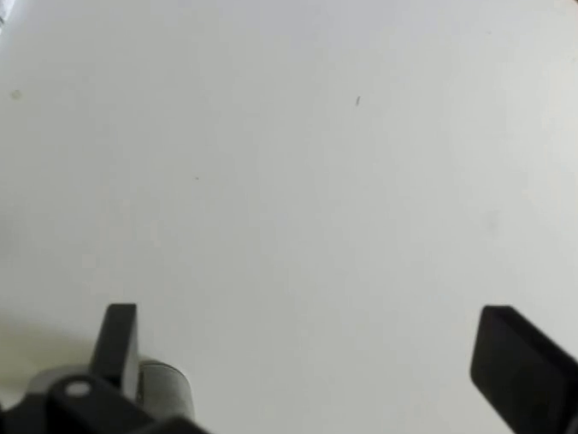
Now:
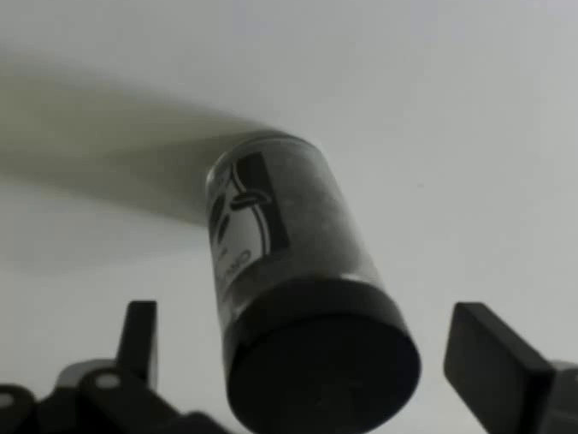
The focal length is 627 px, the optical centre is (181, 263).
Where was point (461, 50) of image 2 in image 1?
[255, 321]
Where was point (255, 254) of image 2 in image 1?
hidden
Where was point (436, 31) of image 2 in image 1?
[239, 311]
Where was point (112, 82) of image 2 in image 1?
[61, 336]
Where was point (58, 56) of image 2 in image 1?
[31, 322]
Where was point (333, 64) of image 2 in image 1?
[185, 328]
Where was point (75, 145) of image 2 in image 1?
[37, 372]
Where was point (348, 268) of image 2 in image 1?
hidden
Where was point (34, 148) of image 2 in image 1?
[13, 373]
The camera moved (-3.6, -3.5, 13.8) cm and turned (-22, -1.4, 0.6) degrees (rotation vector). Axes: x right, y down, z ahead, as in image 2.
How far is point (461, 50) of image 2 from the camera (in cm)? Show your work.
Match in image 1: (255, 321)
Lens distortion: small
Corrected for the turn = (255, 321) rotated by (22, 1.4, -0.6) degrees = (273, 74)
Shift in x = 273 - 461 = -188 px
Pixels from centre = 273 - 181 = 92 px
Depth = (focal length * move right - pixels from centre * move ahead) / shift = (627 * (-3.6) - 92 * 13.8) / (-188) = (-2257.2 - 1269.6) / (-188) = -3526.8 / (-188) = 18.8 cm
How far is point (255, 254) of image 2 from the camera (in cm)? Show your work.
Match in image 1: hidden, so can't triangulate
Depth ≈ 15.2 cm
